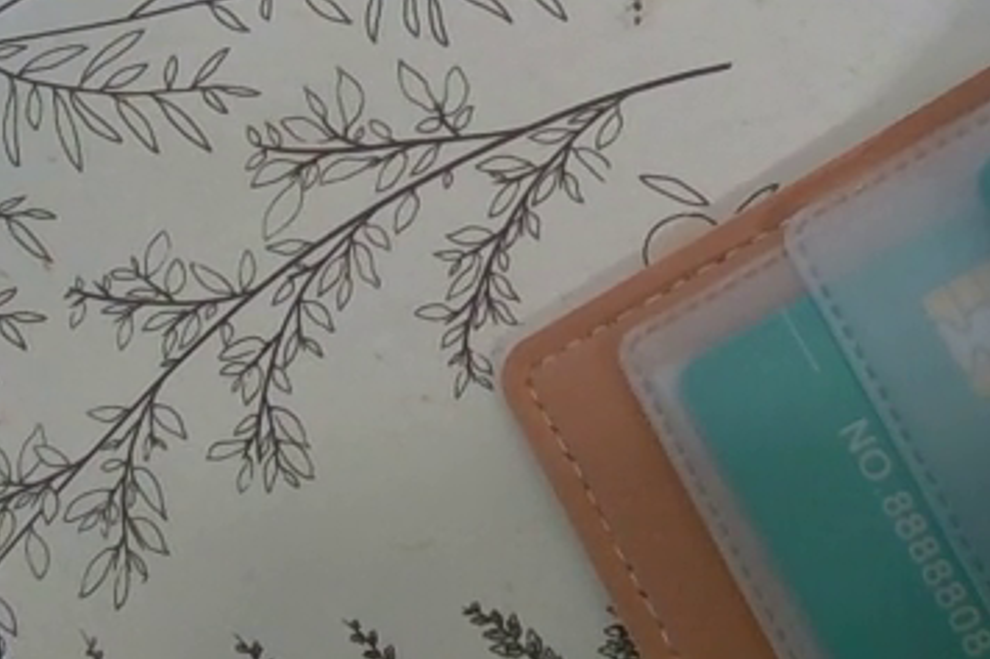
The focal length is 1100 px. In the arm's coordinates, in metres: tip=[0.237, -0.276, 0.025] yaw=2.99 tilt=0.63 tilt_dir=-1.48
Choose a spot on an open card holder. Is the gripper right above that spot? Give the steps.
Open card holder: pixel (632, 457)
Going straight down, the gripper lands at: (548, 574)
Offset right in the picture ≈ 0.009 m
Offset up in the picture ≈ 0.012 m
Picture right, in the arm's axes = (cos(yaw), sin(yaw)) = (cos(2.99), sin(2.99)) = (-0.989, 0.151)
Picture up, in the arm's axes = (-sin(yaw), cos(yaw)) = (-0.151, -0.989)
Move = offset right × picture right + offset up × picture up = 0.009 × (-0.989, 0.151) + 0.012 × (-0.151, -0.989) = (-0.011, -0.011) m
New position = tip + move = (0.237, -0.276) + (-0.011, -0.011) = (0.226, -0.287) m
Distance to move = √((-0.011)² + (-0.011)²) = 0.016 m
Lined up (within 0.02 m)? 0.016 < 0.02, so yes
